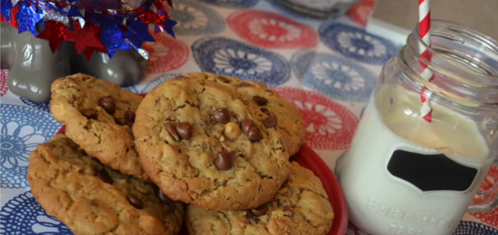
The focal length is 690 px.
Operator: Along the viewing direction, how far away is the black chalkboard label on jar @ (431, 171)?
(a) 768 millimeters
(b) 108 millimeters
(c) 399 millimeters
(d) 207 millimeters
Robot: (c)
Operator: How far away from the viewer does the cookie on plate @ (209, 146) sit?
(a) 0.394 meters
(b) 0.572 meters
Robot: (a)
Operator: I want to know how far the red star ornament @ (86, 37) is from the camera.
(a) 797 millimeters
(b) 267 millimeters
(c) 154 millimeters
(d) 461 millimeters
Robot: (d)
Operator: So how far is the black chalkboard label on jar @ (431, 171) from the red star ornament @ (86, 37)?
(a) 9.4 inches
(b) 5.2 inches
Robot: (a)
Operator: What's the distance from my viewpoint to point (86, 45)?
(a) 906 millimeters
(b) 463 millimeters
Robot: (b)
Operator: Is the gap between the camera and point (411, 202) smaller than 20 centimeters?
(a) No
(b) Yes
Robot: (a)
